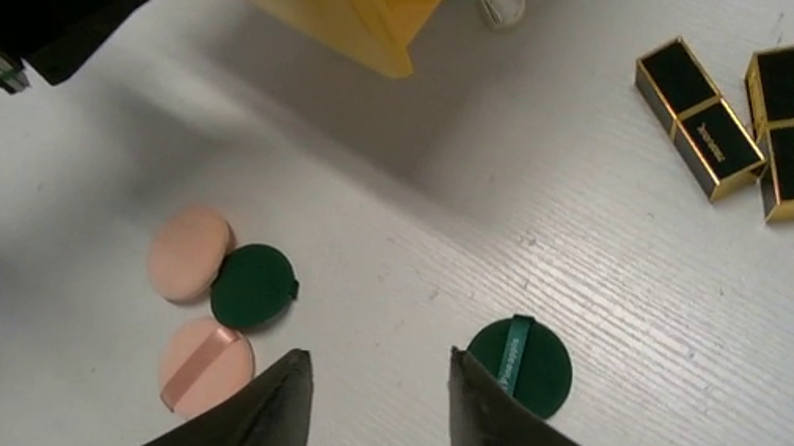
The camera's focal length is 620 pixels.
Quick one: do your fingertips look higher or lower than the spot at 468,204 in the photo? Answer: lower
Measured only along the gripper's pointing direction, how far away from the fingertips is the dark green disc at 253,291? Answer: roughly 13.8 centimeters
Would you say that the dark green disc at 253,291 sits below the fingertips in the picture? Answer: nope
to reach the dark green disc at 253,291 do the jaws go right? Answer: nope
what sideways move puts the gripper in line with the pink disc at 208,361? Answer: 10.5 centimeters to the left
